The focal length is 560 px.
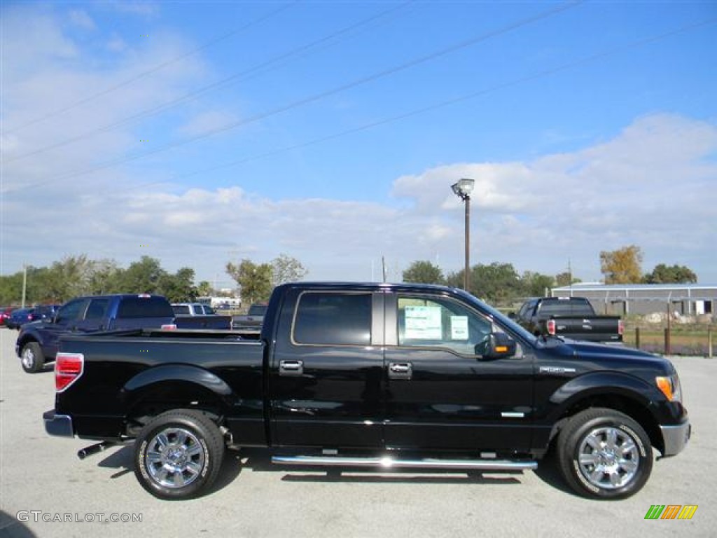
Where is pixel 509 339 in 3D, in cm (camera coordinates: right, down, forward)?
(134, 63, 495)

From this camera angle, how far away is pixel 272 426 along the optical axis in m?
5.04

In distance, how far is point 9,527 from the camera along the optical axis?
4.32 m

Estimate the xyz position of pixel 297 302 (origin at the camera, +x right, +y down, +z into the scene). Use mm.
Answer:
(-579, 318, 5320)

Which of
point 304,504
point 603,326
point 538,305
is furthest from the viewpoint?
point 538,305

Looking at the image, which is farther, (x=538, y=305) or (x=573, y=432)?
(x=538, y=305)

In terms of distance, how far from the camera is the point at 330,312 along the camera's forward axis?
526 cm

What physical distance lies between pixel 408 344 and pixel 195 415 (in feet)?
6.68

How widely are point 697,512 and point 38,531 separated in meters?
5.28

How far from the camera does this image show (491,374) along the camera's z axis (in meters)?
4.94

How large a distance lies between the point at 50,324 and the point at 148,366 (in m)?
9.64

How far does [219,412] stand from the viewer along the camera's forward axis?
5.12 metres

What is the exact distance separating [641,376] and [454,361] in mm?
1666

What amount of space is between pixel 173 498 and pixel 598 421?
3.80m

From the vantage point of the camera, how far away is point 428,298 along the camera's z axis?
207 inches

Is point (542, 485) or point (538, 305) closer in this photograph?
point (542, 485)

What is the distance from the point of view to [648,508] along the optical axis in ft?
15.4

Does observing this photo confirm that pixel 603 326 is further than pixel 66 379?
Yes

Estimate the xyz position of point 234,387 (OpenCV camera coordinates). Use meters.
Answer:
(-1.12, 1.07, 5.03)

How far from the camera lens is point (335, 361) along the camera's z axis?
5000 millimetres

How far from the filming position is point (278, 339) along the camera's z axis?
16.9ft

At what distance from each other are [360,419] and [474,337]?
1.28 m

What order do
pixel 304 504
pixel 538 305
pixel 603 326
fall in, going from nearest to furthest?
pixel 304 504, pixel 603 326, pixel 538 305
